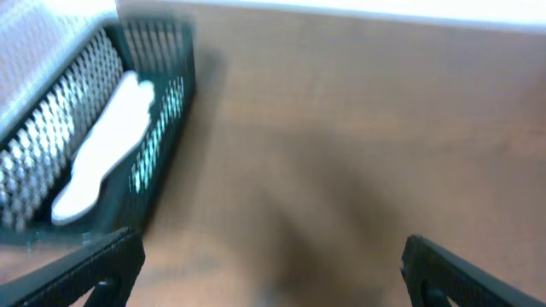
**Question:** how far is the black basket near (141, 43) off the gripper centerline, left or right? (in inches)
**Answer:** 7.2 in to the left

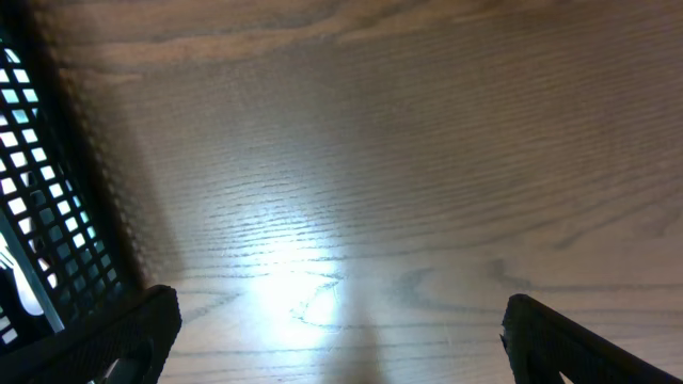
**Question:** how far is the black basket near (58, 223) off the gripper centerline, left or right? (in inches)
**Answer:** 7.2 in to the left

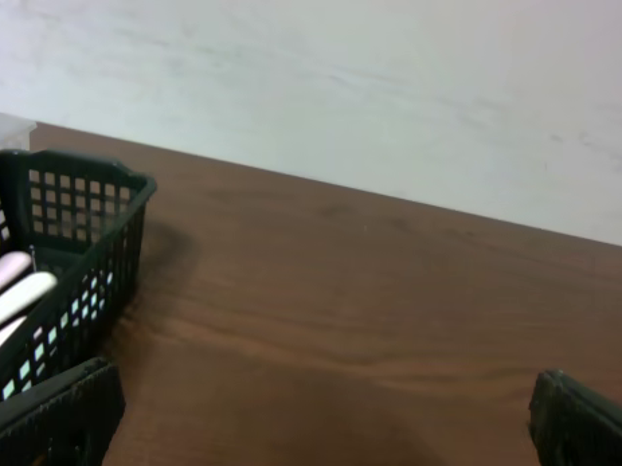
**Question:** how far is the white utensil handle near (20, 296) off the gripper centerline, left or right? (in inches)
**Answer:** 8.6 in to the left

